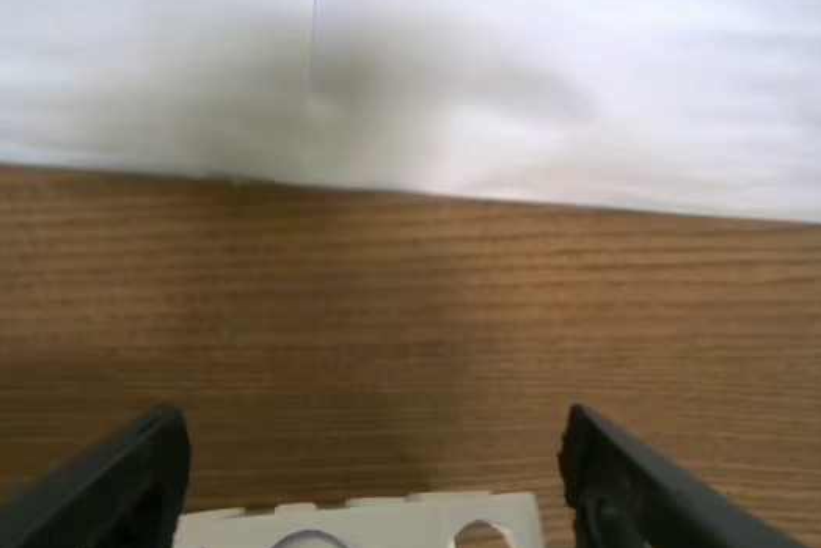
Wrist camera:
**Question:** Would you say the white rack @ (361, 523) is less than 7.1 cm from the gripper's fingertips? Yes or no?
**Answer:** yes

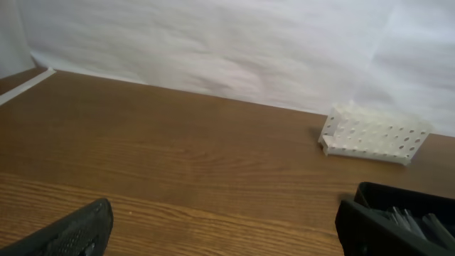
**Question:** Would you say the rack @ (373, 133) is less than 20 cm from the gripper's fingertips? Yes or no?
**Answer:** no

